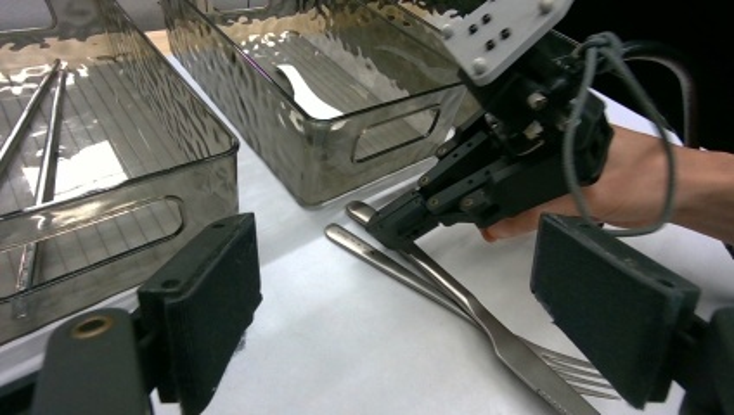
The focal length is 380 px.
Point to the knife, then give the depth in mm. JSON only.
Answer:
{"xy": [485, 315], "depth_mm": 225}

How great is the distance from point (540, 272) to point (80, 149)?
30.6 centimetres

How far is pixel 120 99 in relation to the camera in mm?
311

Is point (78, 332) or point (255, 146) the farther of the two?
point (255, 146)

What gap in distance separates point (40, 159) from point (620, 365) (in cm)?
33.0

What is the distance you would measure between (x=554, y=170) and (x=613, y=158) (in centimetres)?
4.0

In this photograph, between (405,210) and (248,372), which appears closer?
(248,372)

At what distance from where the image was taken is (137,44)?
265 mm

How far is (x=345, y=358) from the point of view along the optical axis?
20.5 cm

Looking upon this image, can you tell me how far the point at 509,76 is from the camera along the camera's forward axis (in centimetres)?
16.5

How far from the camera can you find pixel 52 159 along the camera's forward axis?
254 millimetres

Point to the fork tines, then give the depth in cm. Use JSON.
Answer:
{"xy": [566, 370], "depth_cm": 22.4}

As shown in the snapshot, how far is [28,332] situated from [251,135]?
178 mm

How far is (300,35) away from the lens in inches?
17.76

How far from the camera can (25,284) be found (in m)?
0.191

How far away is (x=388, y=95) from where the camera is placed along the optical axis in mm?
375

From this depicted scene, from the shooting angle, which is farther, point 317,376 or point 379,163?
point 379,163

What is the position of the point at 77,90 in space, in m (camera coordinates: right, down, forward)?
(-0.239, -0.097, 0.307)

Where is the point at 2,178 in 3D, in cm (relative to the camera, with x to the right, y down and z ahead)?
(-23.1, -1.8, 23.7)
